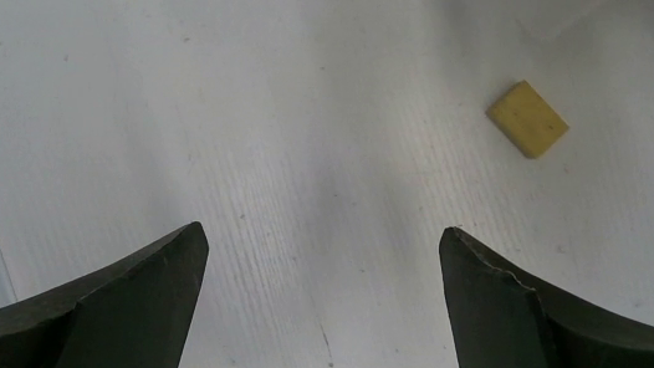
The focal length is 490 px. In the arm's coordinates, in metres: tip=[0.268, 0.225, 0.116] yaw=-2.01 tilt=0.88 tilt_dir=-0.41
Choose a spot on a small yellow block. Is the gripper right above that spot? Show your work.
Small yellow block: pixel (527, 118)
Spot straight below the gripper: (337, 214)
Offset right in the image ≈ 0.092 m
Offset up in the image ≈ 0.047 m
Image right, in the arm's axes = (cos(yaw), sin(yaw)) = (cos(-2.01), sin(-2.01)) = (-0.425, -0.905)
Image up, in the arm's axes = (-sin(yaw), cos(yaw)) = (0.905, -0.425)
Move = offset right × image right + offset up × image up = 0.092 × (-0.425, -0.905) + 0.047 × (0.905, -0.425) = (0.003, -0.103) m
Target = tip + move = (0.268, 0.225) + (0.003, -0.103) = (0.271, 0.122) m
Length of the move = √(0.003² + (-0.103)²) = 0.103 m
Lined up (within 0.02 m)? 0.103 ≥ 0.02, so no
